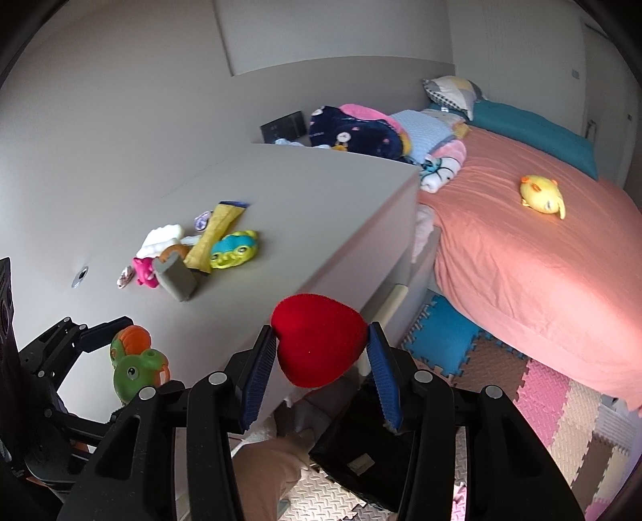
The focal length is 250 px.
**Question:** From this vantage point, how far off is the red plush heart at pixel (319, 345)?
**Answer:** 10.6 cm.

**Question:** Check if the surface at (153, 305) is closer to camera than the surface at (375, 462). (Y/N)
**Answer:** Y.

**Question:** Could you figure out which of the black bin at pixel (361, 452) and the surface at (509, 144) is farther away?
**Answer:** The surface at (509, 144).

